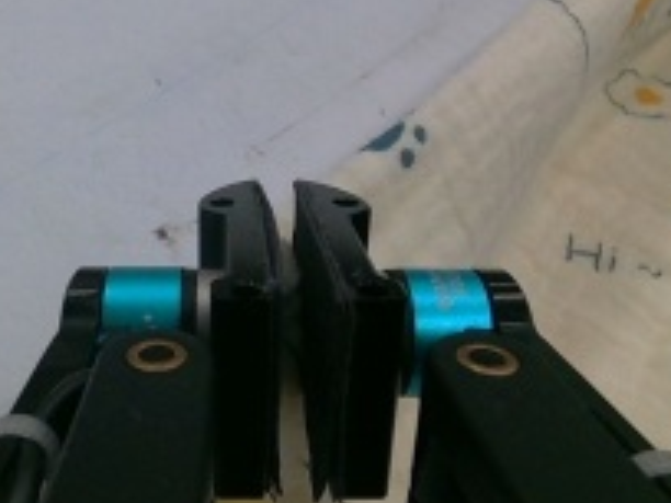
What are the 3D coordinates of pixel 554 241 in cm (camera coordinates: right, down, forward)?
(6.1, -0.3, 21.7)

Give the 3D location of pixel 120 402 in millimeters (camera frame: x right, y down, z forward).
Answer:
(-19, 14, 63)

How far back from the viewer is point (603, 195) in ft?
0.771

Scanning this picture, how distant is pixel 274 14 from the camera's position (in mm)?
249

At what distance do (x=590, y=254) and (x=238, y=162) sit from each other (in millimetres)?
103

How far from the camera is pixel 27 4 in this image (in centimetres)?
22.1

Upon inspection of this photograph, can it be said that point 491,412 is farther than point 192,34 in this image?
No

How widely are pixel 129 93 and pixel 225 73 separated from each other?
3.3 cm

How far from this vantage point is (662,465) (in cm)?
6.9

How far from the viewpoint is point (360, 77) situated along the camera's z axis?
0.240 m

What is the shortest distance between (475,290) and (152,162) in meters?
0.132

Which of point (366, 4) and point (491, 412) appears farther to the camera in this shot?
point (366, 4)

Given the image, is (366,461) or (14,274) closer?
(366,461)

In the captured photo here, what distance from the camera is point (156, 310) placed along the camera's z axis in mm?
82

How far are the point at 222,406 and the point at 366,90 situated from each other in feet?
0.566

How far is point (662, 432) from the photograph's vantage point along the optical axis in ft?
0.620

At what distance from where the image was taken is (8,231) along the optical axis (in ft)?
0.558

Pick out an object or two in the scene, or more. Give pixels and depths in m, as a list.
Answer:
- cloth (662, 179): 0.246 m
